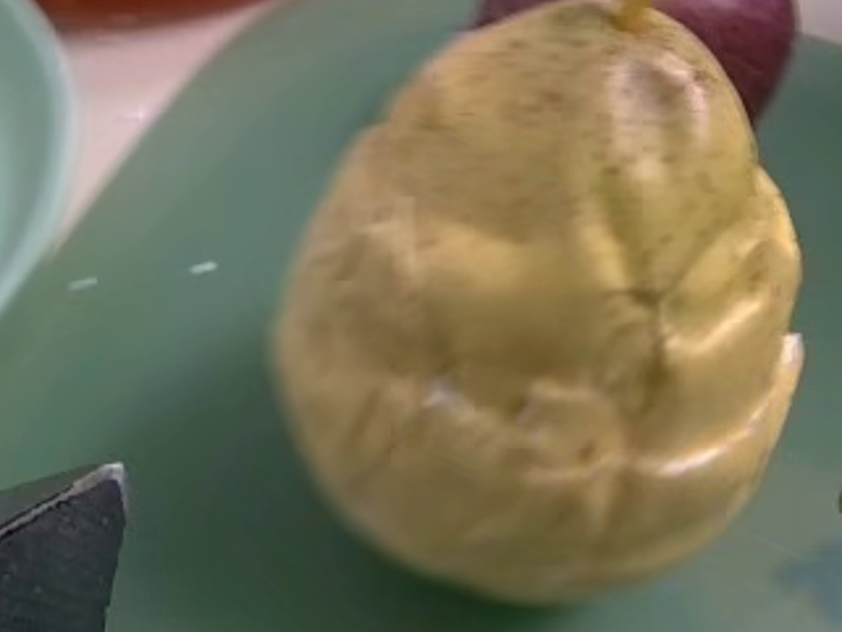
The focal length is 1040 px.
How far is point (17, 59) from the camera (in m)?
0.210
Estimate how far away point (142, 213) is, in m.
0.210
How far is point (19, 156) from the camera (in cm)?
20.3
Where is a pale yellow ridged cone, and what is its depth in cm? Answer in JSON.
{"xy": [539, 352], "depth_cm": 10.9}
